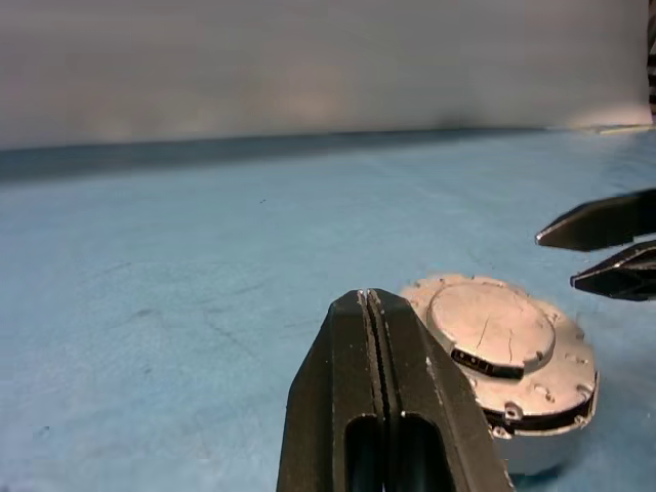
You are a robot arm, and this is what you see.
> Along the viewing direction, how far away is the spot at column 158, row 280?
approximately 259 millimetres
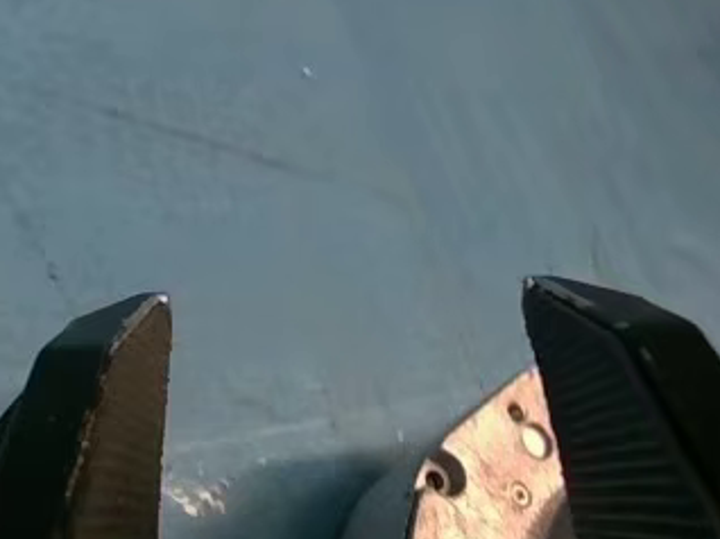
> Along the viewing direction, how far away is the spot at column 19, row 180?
approximately 151 millimetres
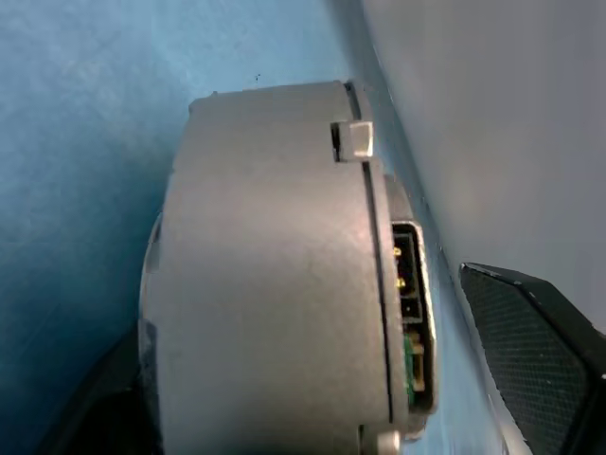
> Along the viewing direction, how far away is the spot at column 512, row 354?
approximately 81 millimetres
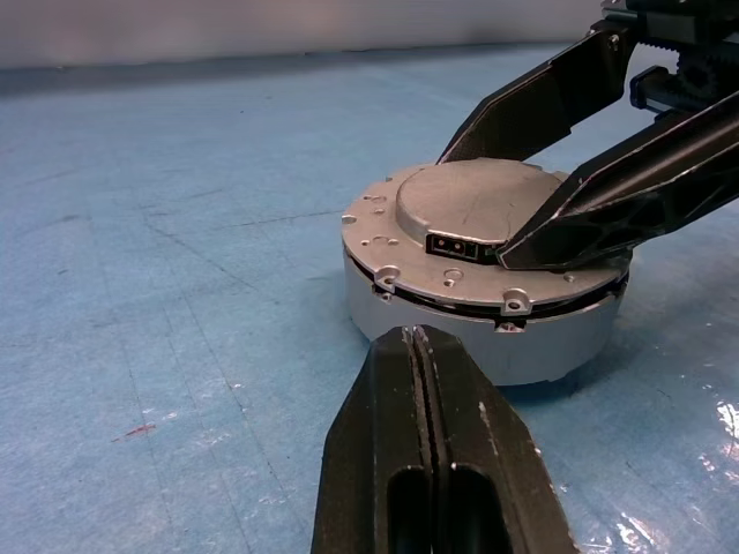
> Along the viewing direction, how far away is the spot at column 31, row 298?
approximately 167 millimetres
